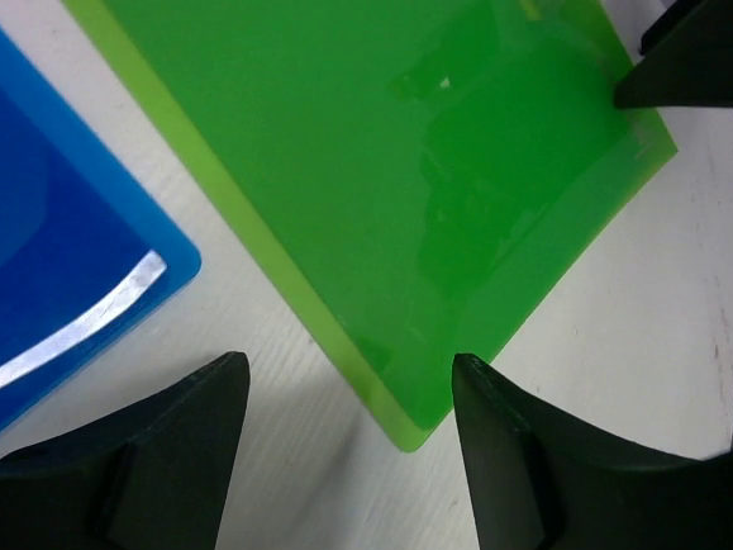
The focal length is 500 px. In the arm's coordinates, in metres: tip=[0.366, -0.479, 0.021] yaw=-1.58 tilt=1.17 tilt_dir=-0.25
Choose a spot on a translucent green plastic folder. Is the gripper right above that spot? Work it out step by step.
Translucent green plastic folder: pixel (415, 161)
Going straight down, the gripper lands at: (321, 370)
Offset right in the image ≈ 0.038 m
Offset up in the image ≈ 0.085 m
Image right, in the arm's axes = (cos(yaw), sin(yaw)) = (cos(-1.58), sin(-1.58)) = (-0.009, -1.000)
Image up, in the arm's axes = (-sin(yaw), cos(yaw)) = (1.000, -0.009)
Move = offset right × image right + offset up × image up = 0.038 × (-0.009, -1.000) + 0.085 × (1.000, -0.009) = (0.085, -0.039) m
New position = tip + move = (0.366, -0.479) + (0.085, -0.039) = (0.451, -0.518) m
Distance to move = √(0.085² + (-0.039)²) = 0.094 m
Lined up (within 0.02 m)? 0.094 ≥ 0.02, so no
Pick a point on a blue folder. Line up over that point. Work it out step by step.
Blue folder: pixel (68, 252)
Going straight down, the gripper lands at: (321, 370)
Offset right in the image ≈ -0.077 m
Offset up in the image ≈ 0.026 m
Image right, in the arm's axes = (cos(yaw), sin(yaw)) = (cos(-1.58), sin(-1.58)) = (-0.009, -1.000)
Image up, in the arm's axes = (-sin(yaw), cos(yaw)) = (1.000, -0.009)
Move = offset right × image right + offset up × image up = -0.077 × (-0.009, -1.000) + 0.026 × (1.000, -0.009) = (0.027, 0.077) m
New position = tip + move = (0.366, -0.479) + (0.027, 0.077) = (0.393, -0.402) m
Distance to move = √(0.027² + 0.077²) = 0.082 m
Lined up already (within 0.02 m)? 0.082 ≥ 0.02, so no
